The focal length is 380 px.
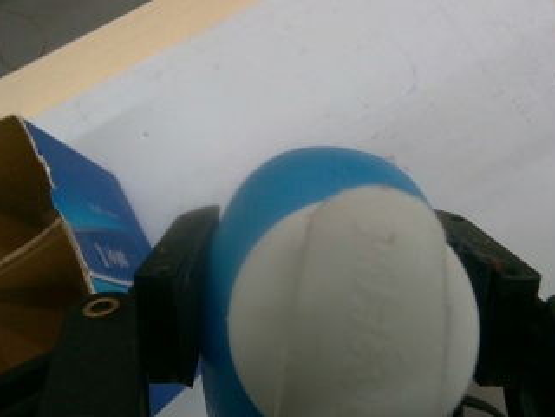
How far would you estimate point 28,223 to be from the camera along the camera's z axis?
409mm

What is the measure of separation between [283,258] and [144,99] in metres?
0.460

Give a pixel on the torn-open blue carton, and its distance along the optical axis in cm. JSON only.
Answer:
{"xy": [18, 252], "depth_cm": 27.5}

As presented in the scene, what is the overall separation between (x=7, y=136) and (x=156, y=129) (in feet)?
0.567

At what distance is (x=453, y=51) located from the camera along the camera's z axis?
44.7 cm

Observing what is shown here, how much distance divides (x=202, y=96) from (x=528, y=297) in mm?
442

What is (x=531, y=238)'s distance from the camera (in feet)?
1.335

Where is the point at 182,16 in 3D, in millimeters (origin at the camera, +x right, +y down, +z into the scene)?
(-124, -251, 492)

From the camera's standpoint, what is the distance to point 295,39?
0.467m

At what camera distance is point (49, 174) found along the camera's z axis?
28.7 cm

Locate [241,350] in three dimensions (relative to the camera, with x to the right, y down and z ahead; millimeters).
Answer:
(-6, 23, 61)

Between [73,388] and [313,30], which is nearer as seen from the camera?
[73,388]

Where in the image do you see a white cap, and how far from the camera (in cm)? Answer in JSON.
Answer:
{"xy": [347, 296], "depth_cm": 5.6}

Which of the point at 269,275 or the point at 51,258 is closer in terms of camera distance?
the point at 269,275

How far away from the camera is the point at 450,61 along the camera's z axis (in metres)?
0.446

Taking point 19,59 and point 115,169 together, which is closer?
point 115,169

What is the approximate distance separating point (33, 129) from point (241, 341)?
0.317 metres

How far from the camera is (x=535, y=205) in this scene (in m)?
0.412

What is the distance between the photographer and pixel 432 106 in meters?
0.439
